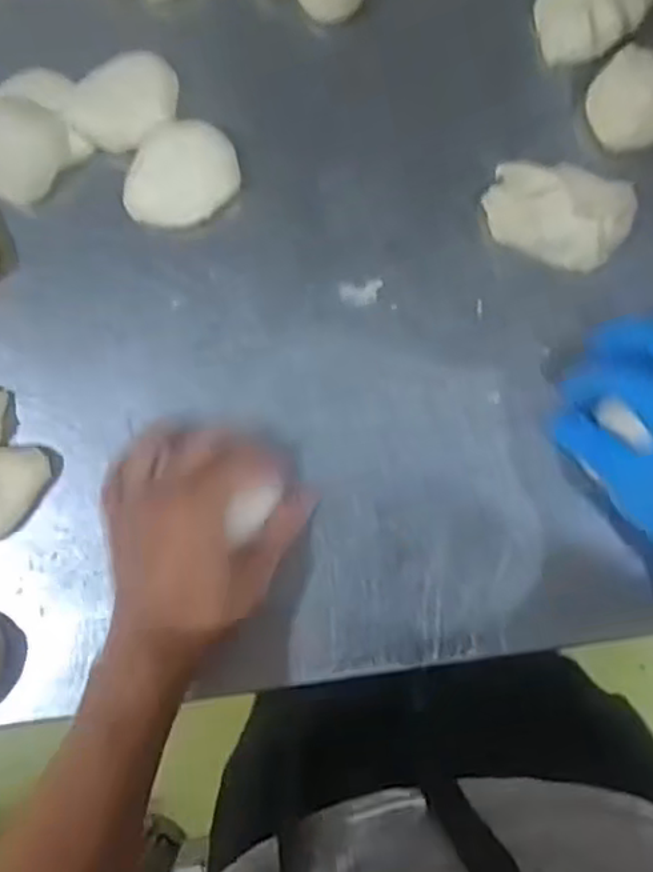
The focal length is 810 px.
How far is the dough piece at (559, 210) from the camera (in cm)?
43.5
